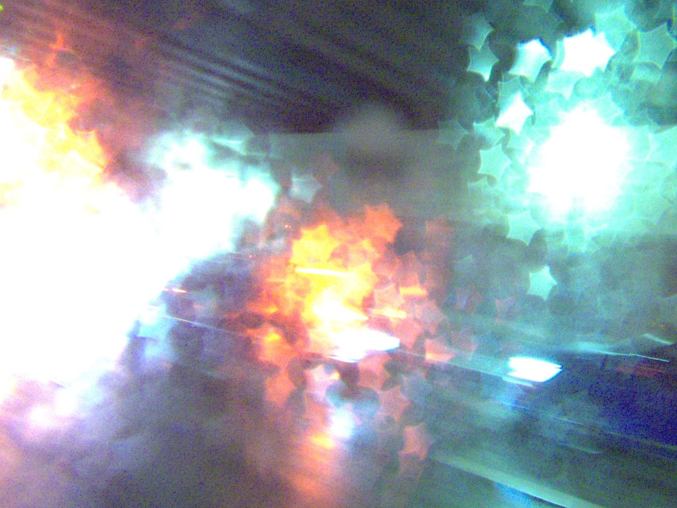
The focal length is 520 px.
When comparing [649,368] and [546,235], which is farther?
[546,235]

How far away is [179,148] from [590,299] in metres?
15.2

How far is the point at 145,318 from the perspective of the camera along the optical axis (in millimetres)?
8718

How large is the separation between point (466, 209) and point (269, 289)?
21.0 ft

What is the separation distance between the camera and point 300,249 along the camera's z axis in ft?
50.3

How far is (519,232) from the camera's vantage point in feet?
36.2

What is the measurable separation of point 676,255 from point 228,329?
317 inches

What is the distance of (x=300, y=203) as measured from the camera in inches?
609

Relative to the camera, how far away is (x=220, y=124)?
2006cm

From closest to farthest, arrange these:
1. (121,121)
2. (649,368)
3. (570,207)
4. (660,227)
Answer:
(649,368) → (660,227) → (570,207) → (121,121)

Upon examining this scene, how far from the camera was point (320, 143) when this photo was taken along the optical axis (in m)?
15.1

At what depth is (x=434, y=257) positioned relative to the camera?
1238 centimetres

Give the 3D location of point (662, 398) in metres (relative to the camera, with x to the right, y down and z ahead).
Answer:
(2.91, 1.25, 4.30)

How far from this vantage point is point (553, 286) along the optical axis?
10.4 m

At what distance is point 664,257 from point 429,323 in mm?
5186

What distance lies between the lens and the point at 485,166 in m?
11.7

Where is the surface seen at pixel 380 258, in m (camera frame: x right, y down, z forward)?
(1.11, 0.13, 13.45)

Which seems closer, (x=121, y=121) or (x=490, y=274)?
(x=490, y=274)

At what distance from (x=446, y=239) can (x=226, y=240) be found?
802cm

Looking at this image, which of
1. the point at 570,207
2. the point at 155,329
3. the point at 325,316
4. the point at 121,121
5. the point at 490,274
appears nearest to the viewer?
the point at 325,316

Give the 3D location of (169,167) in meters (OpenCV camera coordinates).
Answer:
(-6.12, -3.04, 20.03)

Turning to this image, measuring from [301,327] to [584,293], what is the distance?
646 cm
